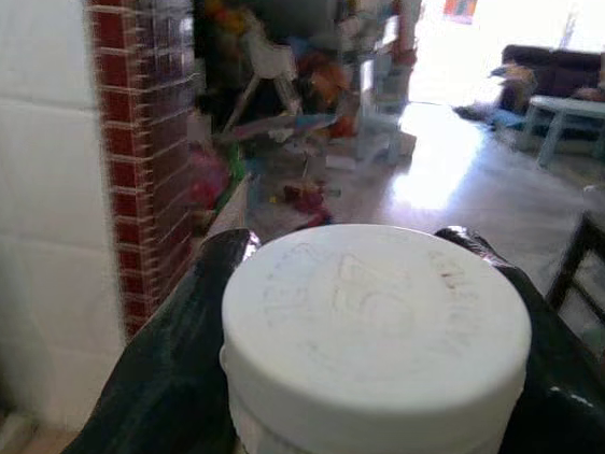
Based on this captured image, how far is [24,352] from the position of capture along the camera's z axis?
0.860 metres

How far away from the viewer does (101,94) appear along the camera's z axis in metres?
0.573

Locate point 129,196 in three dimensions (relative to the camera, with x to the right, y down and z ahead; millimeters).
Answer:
(-248, -44, 629)

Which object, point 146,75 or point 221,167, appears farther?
point 221,167

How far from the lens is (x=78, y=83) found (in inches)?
22.72

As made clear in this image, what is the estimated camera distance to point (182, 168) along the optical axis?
73.4cm

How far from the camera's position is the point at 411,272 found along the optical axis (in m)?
0.062

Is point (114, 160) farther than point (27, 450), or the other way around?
point (27, 450)

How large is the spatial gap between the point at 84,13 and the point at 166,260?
0.378m

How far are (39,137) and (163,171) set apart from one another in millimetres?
174

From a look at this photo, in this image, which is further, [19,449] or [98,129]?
[19,449]

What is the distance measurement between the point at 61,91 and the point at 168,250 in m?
0.283

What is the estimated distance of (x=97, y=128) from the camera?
0.599m

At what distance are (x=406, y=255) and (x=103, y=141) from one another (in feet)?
2.043

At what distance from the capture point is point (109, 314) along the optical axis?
76.3cm

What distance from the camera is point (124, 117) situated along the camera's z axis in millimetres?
580

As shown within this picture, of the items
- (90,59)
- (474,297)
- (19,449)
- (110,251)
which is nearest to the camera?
(474,297)

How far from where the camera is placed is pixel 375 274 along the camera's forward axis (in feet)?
0.201

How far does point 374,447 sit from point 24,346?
3.242 ft

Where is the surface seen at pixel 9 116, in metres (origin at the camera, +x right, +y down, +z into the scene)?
(-0.415, -0.156, 0.620)

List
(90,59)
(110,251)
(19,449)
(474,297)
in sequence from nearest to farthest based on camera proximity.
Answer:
(474,297)
(90,59)
(110,251)
(19,449)

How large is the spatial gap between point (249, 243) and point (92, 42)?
0.583 m

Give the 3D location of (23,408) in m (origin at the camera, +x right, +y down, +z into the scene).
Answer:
(-0.585, 0.380, 0.928)
